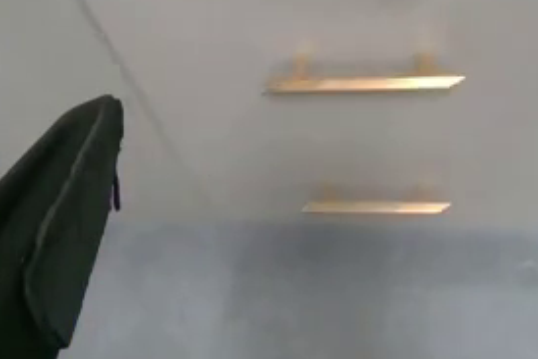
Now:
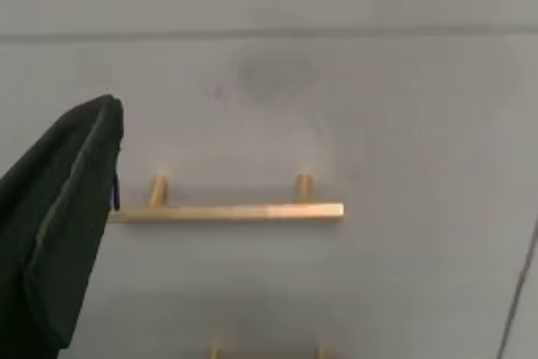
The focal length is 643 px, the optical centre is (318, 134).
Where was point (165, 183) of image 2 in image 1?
[306, 60]
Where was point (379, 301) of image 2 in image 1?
[471, 148]
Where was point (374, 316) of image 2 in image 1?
[465, 160]
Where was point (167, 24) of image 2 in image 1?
out of view
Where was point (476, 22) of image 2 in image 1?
out of view
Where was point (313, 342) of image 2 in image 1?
[413, 180]
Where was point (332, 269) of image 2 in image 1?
[435, 124]
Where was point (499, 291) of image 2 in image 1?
out of view
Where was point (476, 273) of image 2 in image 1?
out of view
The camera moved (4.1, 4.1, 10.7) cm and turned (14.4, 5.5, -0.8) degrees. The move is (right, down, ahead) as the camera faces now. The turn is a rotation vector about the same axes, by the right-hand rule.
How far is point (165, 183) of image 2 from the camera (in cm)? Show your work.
In image 1: (306, 60)
Lens distortion: small
Corrected for the turn = (306, 60) rotated by (-14.4, -5.5, 0.8) degrees = (243, 222)
Disparity in x = 243 - 165 = 78 px
Pixels from centre = 243 - 318 = -75 px
Depth = (focal length × move right - pixels from centre × move ahead) / disparity = (643 × 4.1 - (-75) × 10.7) / 78 = (2636.3 - (-802.5)) / 78 = 3438.8 / 78 = 44.1 cm
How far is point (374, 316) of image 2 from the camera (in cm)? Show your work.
In image 1: (465, 160)
Lens distortion: small
Corrected for the turn = (465, 160) rotated by (-14.4, -5.5, 0.8) degrees = (404, 327)
Disparity in x = 404 - 374 = 30 px
Pixels from centre = 404 - 318 = 86 px
Depth = (focal length × move right - pixels from centre × move ahead) / disparity = (643 × 4.1 - 86 × 10.7) / 30 = (2636.3 - 920.2) / 30 = 1716.1 / 30 = 57.2 cm
